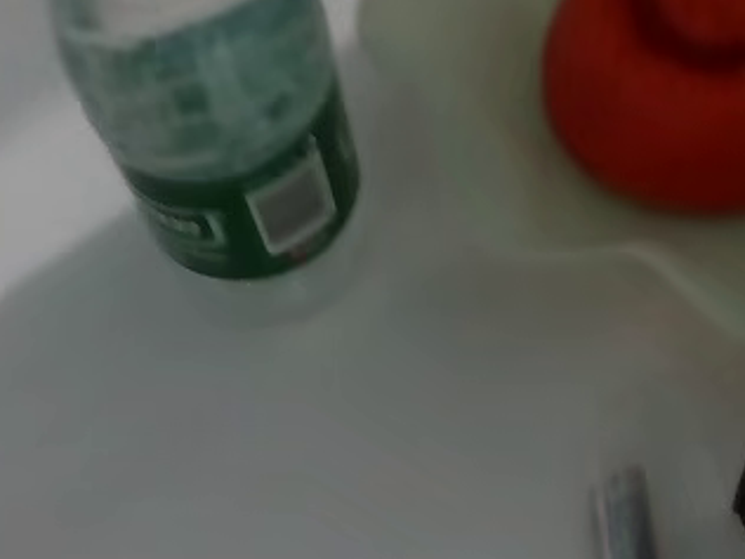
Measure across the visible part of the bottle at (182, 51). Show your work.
Real size ≈ 5.8 cm
Endpoints: (69, 76), (324, 20)
Size in the image = √((324 - 69)² + (76 - 20)²) = 261 px
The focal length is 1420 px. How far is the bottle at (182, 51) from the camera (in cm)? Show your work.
Distance = focal length × real size / size in the image = 1420 × 5.8 / 261 = 31.6 cm
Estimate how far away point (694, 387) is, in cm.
36.8
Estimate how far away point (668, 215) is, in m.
0.389
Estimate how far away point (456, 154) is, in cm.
38.7
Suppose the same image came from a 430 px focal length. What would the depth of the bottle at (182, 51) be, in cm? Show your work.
Distance = focal length × real size / size in the image = 430 × 5.8 / 261 = 9.6 cm
